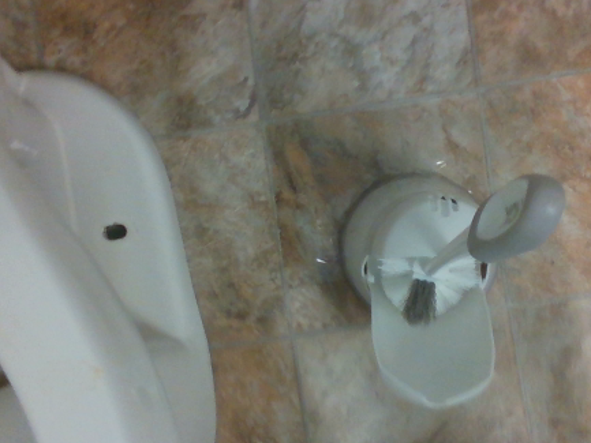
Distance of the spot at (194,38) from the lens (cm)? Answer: 75.3
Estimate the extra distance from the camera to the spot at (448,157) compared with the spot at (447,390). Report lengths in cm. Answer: 14.4
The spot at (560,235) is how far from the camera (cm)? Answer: 73.1
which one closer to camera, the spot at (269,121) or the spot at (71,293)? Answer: spot at (71,293)
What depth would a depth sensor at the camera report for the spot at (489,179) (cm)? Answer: 73.5
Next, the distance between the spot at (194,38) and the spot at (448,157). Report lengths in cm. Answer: 25.3
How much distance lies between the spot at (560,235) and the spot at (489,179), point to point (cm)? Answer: 7.9
